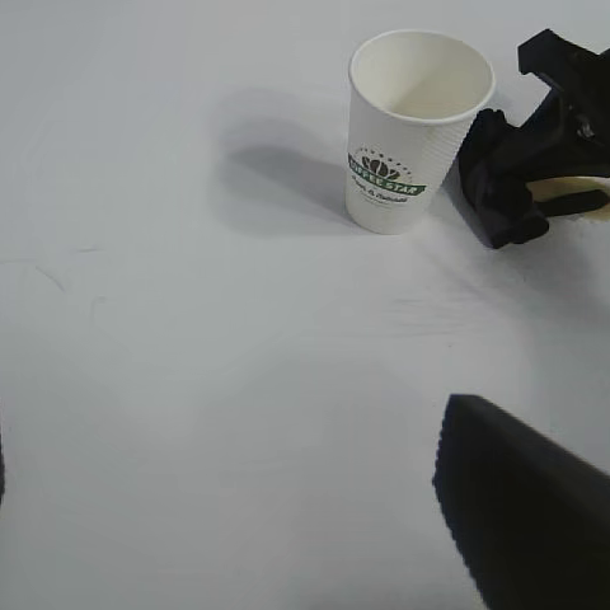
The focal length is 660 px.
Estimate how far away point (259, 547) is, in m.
0.360
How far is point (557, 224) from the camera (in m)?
0.484
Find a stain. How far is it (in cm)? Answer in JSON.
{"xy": [544, 189], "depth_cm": 48.9}
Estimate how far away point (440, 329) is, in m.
0.435
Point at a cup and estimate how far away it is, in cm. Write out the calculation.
Location: (420, 83)
Opposite edges: (347, 208), (444, 36)
Size in the image = √((444 - 347)² + (208 - 36)²) = 197 px
Real size ≈ 13.0 cm
Depth = focal length · real size / size in the image = 660 · 13.0 / 197 = 43.6 cm
